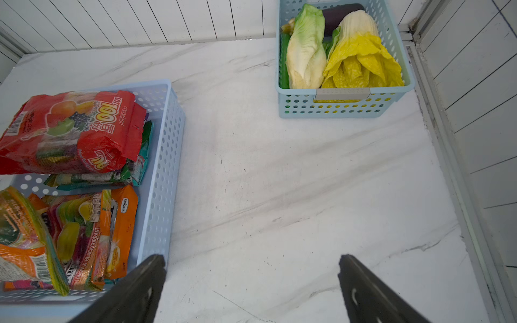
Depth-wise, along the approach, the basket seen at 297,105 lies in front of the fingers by 275 millimetres.
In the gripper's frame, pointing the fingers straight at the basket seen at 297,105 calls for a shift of 81 millimetres right and 26 millimetres up.
